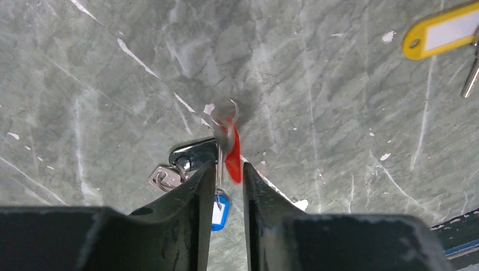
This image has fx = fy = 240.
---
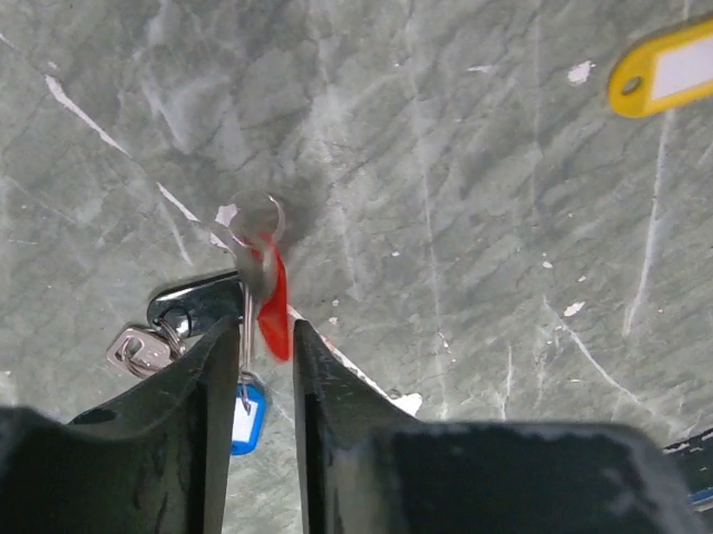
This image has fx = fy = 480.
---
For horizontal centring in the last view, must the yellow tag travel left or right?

Left

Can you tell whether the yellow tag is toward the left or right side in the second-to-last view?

Right

